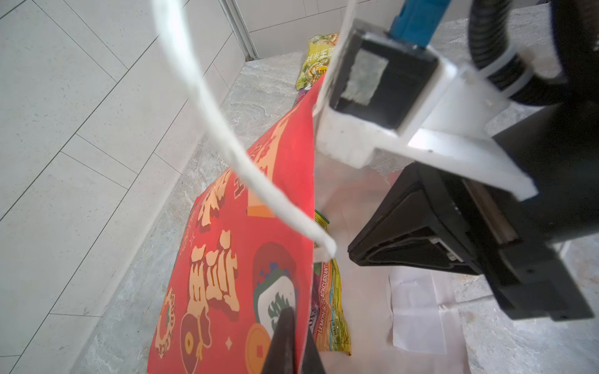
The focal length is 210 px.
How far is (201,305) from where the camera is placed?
0.16m

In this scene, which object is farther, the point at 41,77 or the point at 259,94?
the point at 259,94

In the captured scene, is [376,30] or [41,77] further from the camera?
[41,77]

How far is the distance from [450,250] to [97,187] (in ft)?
1.84

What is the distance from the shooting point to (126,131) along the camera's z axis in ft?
1.47

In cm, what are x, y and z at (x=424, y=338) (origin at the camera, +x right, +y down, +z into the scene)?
(15.5, 15.1, 23.9)

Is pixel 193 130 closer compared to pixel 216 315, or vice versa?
pixel 216 315

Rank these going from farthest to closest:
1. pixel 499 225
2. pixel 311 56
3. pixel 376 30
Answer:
pixel 311 56 > pixel 499 225 > pixel 376 30

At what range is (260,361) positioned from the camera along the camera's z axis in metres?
0.10

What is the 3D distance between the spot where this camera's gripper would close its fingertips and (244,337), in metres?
0.04

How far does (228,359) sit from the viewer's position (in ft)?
0.40

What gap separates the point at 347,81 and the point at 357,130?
0.02m

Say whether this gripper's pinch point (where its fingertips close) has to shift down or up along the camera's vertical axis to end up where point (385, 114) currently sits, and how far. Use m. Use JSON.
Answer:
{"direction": "up", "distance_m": 0.081}

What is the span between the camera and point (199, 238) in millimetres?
189

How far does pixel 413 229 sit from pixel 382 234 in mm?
27

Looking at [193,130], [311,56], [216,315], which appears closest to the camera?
[216,315]

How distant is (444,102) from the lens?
8.3 cm

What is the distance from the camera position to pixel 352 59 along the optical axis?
7.2 centimetres

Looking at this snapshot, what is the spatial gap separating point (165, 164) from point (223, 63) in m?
0.36

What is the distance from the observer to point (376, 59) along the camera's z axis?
0.232 feet

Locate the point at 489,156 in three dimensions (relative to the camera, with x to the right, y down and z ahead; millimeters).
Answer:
(85, -17, 89)

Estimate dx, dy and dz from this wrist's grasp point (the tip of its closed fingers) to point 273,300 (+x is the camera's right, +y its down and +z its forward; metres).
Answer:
(-0.008, -0.003, 0.010)

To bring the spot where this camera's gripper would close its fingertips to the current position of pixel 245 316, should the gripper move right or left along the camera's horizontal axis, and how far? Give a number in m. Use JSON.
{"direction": "left", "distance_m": 0.025}

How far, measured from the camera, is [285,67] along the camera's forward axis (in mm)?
618

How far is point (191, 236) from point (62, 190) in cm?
35.2

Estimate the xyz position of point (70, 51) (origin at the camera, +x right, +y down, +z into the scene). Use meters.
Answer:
(-0.382, -0.239, 0.363)
